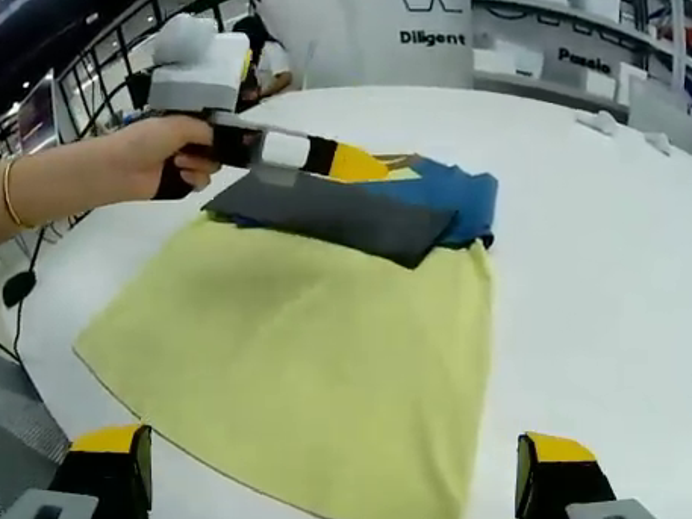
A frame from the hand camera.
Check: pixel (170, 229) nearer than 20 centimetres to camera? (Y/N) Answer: N
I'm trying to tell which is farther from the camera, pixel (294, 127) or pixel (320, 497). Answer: pixel (294, 127)
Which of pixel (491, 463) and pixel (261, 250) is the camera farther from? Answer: pixel (261, 250)
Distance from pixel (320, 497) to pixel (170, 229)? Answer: about 37.7 centimetres
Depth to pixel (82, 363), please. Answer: about 22.1 centimetres
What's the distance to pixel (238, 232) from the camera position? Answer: about 34.6 centimetres
